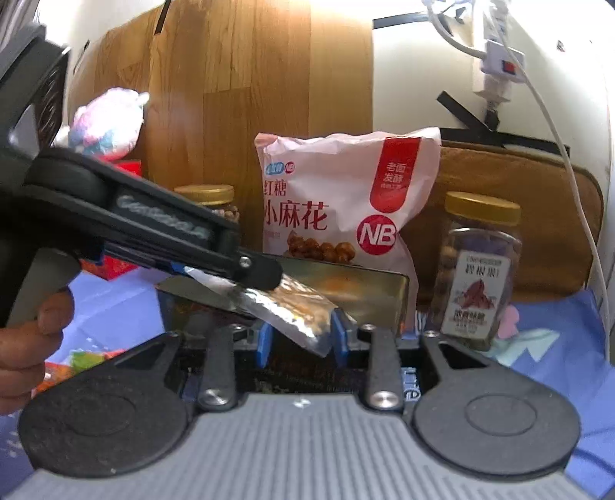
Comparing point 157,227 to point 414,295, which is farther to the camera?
point 414,295

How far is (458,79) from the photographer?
28.5 centimetres

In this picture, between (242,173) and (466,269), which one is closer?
(466,269)

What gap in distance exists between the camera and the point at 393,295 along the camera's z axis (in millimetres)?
226

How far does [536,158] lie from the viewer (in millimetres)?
266

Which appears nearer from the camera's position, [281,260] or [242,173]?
[281,260]

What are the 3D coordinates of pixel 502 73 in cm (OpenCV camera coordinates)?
(23.0, -19.9, 21.8)

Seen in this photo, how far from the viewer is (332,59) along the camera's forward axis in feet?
1.070

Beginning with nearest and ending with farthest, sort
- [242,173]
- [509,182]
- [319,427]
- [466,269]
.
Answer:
[319,427] < [466,269] < [509,182] < [242,173]

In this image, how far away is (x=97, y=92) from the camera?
1.498 ft

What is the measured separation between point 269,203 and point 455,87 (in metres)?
0.295

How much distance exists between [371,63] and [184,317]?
0.374 metres

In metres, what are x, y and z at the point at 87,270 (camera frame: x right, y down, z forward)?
(-0.398, 0.044, 0.417)

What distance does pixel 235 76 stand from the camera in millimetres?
370

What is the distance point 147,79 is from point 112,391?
0.569m

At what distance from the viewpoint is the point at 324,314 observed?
140mm

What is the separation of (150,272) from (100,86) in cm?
45.8

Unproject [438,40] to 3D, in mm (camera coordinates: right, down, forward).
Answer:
(186, -281, 276)

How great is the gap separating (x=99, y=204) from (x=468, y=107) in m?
0.396

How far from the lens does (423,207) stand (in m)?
0.318

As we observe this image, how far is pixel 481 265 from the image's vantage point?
0.243 meters

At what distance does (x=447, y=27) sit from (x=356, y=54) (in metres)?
0.142

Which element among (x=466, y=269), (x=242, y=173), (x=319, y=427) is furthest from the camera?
(x=242, y=173)
